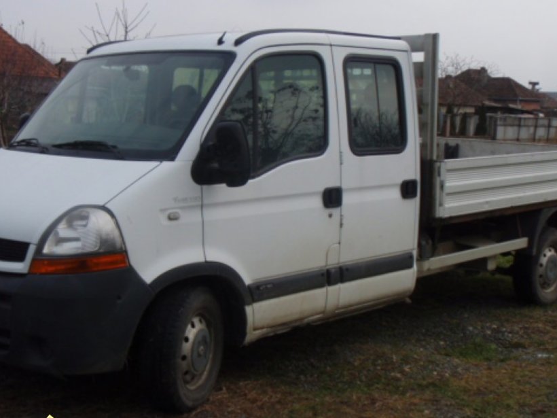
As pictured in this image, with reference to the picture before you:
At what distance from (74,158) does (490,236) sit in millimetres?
4237

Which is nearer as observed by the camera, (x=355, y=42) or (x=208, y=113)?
(x=208, y=113)

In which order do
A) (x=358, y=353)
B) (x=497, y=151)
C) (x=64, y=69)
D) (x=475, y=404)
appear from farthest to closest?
1. (x=64, y=69)
2. (x=497, y=151)
3. (x=358, y=353)
4. (x=475, y=404)

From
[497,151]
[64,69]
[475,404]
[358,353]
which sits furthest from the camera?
[64,69]

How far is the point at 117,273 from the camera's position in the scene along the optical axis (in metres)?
4.56

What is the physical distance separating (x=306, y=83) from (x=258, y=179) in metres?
0.85

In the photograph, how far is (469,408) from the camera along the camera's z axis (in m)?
5.41

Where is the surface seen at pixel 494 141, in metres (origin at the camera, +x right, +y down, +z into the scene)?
(2.23, -0.69, 8.87)

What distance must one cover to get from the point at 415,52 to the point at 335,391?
2866mm

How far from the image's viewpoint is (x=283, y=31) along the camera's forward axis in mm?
5649

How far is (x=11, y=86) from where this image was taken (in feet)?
52.7

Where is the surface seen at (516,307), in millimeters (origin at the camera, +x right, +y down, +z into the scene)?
(2263, 936, 8197)

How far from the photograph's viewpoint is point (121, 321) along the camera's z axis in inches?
181

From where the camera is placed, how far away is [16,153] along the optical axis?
550 centimetres

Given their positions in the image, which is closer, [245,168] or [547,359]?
[245,168]

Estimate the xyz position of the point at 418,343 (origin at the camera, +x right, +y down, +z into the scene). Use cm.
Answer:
(111, 106, 680)

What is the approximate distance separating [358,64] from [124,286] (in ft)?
8.23

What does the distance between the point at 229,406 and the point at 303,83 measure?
2.14 meters

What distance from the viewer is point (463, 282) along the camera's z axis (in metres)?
9.22

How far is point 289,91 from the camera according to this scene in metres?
5.63

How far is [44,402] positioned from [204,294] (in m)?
1.18

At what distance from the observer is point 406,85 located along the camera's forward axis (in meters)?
6.50
